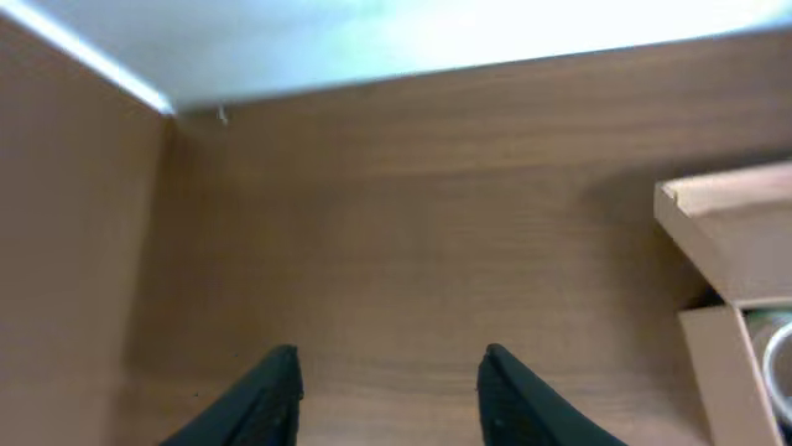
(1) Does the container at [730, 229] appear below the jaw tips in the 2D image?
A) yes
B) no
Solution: B
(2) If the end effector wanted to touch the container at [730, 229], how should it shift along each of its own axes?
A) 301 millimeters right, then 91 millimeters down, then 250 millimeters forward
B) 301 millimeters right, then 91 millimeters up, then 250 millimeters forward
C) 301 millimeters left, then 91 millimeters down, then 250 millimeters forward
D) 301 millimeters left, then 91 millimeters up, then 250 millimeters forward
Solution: A
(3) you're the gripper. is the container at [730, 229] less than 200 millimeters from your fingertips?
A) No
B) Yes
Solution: A
